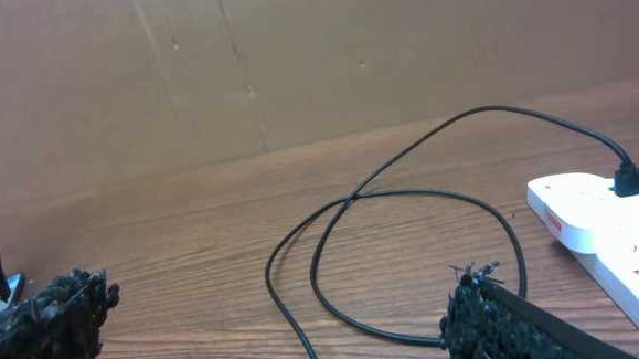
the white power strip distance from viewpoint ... 10.3 in
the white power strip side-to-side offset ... 8.9 in to the right
